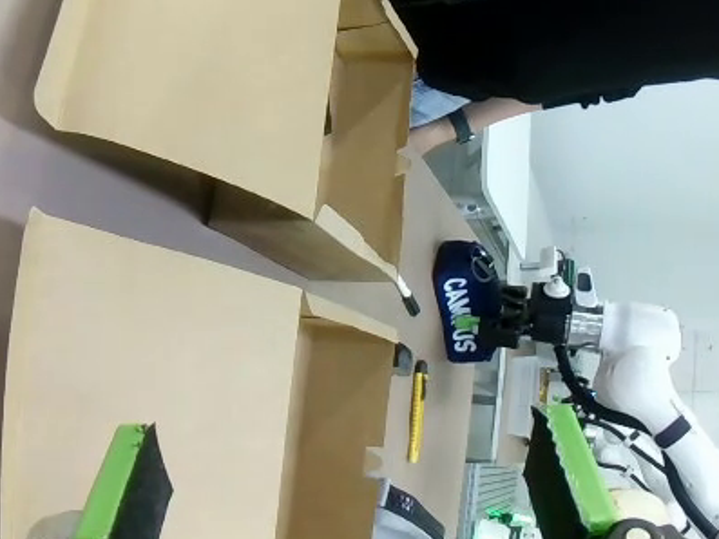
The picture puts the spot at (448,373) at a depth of 1.04 meters.
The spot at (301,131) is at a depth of 0.42 meters.
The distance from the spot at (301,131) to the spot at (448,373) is 0.70 meters.
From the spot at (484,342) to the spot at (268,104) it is 0.73 meters.
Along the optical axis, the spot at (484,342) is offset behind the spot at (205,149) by 0.68 meters.
